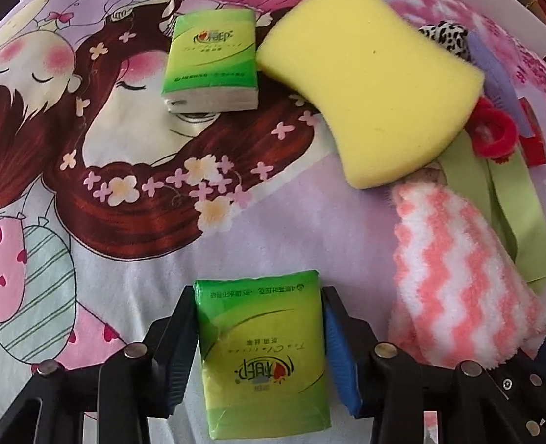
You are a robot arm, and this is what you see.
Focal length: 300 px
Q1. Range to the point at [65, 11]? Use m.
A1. 0.146 meters.

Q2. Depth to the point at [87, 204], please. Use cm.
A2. 13.0 centimeters.

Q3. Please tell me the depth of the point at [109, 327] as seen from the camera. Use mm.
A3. 117 millimeters.

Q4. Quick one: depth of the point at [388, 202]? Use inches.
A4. 5.7 inches.

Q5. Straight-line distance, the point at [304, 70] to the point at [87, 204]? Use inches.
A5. 4.8 inches.

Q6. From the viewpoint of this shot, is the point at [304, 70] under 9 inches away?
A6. Yep.

